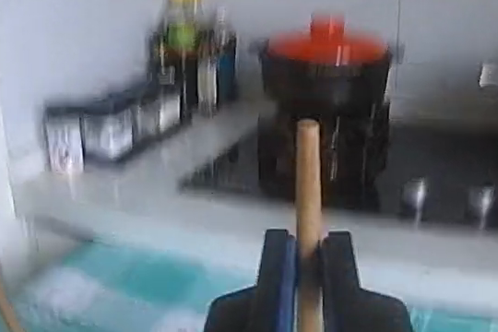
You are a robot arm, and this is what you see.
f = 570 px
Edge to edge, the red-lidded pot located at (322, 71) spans 207 mm.
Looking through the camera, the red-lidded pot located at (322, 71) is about 850 mm away.
